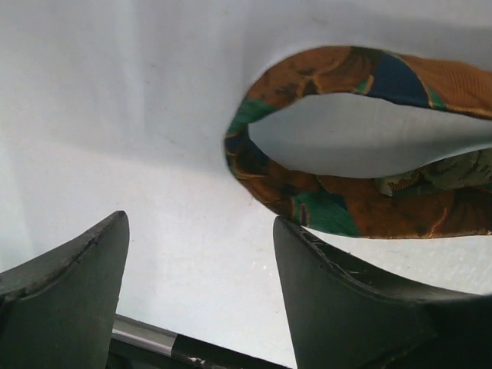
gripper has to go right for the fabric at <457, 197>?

yes

